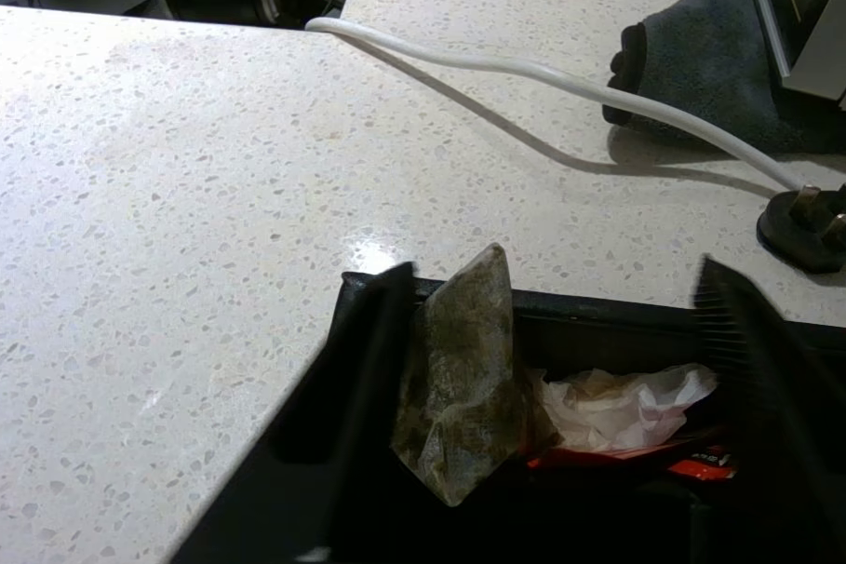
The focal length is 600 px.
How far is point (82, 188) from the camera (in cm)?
25.8
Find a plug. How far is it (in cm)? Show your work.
Pixel: (808, 225)
Opposite edges: (809, 186), (811, 273)
Size in the image = sqrt((811 - 809)**2 + (273 - 186)**2) = 87 px
Physical size ~ 3.6 cm
Distance = focal length * physical size / size in the image = 600 * 3.6 / 87 = 24.8 cm
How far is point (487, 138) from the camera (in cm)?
27.9
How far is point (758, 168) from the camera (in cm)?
26.8
